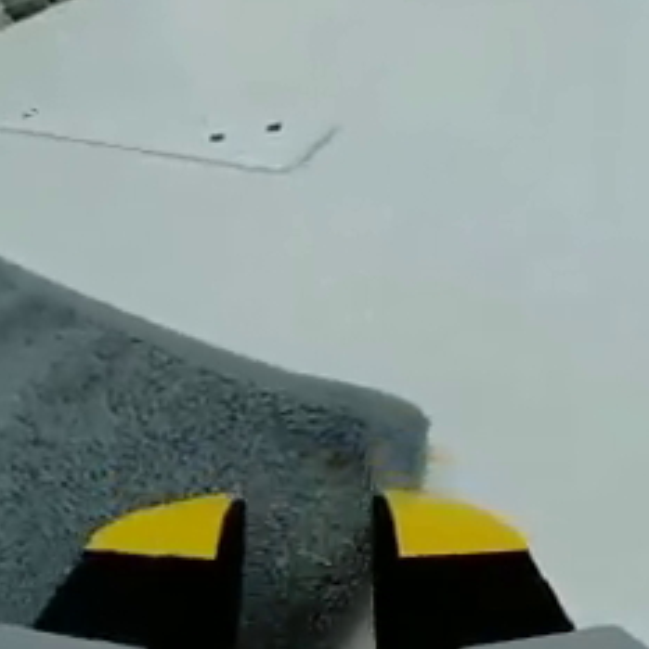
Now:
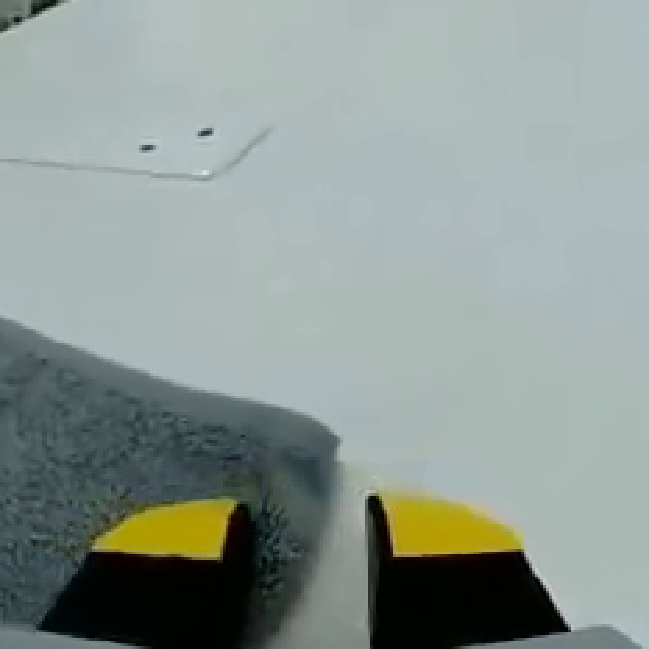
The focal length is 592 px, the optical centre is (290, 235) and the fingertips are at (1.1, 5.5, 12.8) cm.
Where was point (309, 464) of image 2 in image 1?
[406, 445]
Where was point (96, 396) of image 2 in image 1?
[189, 375]
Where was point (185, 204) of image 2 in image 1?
[255, 195]
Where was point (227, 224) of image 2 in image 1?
[302, 218]
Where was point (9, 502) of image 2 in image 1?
[105, 474]
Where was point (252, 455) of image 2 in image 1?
[353, 434]
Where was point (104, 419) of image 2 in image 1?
[200, 396]
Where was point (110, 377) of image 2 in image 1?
[201, 356]
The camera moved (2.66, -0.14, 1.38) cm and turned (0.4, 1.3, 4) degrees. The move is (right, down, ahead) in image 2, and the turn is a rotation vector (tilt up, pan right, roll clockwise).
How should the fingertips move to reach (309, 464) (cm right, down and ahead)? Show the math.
Same point in image 1: (406, 445)
Lens distortion: too large to triangulate
Depth ≈ 14.1 cm
Right of the camera ≈ 0.5 cm
Down from the camera ≈ 5.8 cm
Offset = (right, down, depth) - fingertips = (0.5, 5.8, 14.1) - (1.1, 5.5, 12.8) = (-0.6, 0.3, 1.3) cm
If I closed now, would that point be between the fingertips? maybe
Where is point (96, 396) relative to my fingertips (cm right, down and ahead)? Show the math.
Same point in image 1: (189, 375)
Lens distortion: too large to triangulate
Depth ≈ 17.4 cm
Right of the camera ≈ -6.1 cm
Down from the camera ≈ 5.1 cm
Offset = (right, down, depth) - fingertips = (-6.1, 5.1, 17.4) - (1.1, 5.5, 12.8) = (-7.2, -0.4, 4.6) cm
If I closed now, would that point be between the fingertips? no
